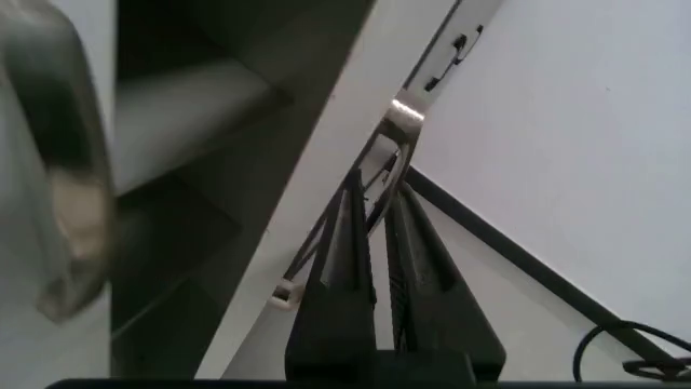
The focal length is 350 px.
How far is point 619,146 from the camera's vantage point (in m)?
0.739

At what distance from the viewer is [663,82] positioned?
0.675 meters

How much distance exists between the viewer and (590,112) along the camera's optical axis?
74.8cm

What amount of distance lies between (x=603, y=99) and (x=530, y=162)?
0.616ft

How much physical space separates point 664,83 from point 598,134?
0.435 feet

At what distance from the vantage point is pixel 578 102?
0.754 meters

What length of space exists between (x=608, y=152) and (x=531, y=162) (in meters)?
0.149

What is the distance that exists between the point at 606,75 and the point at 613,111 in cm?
7.6

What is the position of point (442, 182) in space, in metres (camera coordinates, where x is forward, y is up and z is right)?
(0.972, 0.044, 0.271)

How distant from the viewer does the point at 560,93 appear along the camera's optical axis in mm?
769

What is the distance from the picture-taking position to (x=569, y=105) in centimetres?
76.4

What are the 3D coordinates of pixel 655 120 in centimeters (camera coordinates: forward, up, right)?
(69.8, 15.3, 61.9)

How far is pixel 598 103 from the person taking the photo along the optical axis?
0.737 metres

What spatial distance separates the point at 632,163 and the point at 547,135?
169 mm

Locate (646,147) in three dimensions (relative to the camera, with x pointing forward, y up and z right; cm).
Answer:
(71.8, 10.3, 61.7)

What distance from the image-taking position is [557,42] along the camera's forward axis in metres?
0.743

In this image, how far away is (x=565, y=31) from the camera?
0.731 m

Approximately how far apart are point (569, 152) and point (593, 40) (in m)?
0.229
